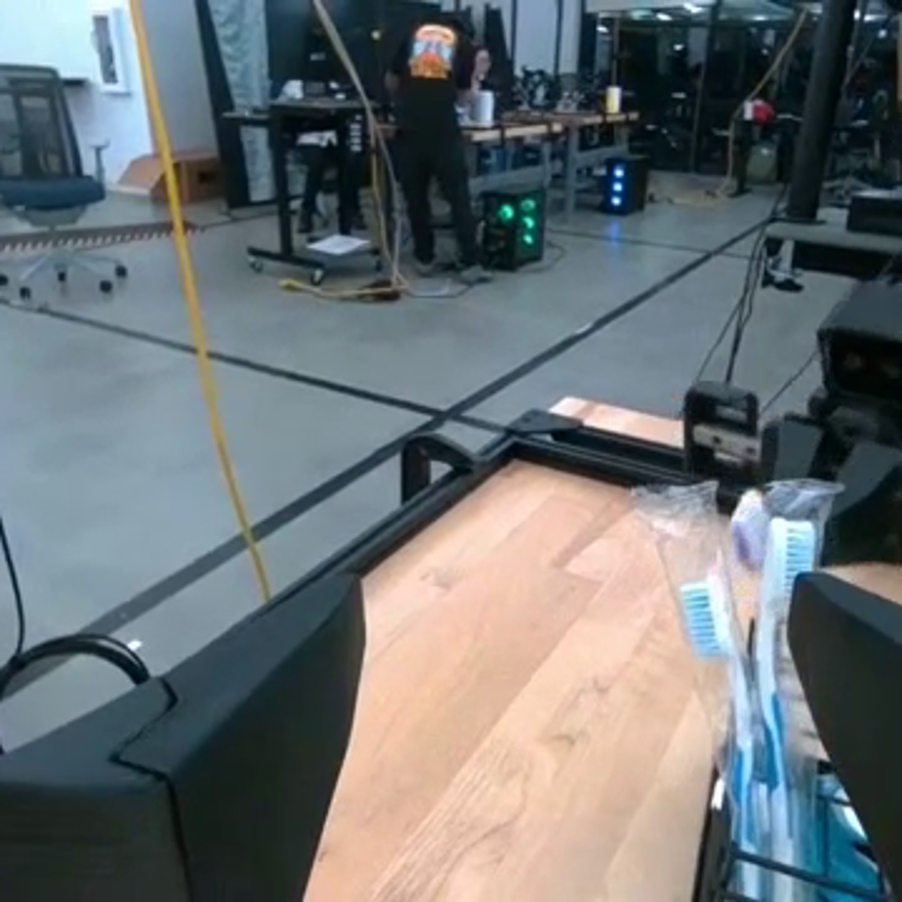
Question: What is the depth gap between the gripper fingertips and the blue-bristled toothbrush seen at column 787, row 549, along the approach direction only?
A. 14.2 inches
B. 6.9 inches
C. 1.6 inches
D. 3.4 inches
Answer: B

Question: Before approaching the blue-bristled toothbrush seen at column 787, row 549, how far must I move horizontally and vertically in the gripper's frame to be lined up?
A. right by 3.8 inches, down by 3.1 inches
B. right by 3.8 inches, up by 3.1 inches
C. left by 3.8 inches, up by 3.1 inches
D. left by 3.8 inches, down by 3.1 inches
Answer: A

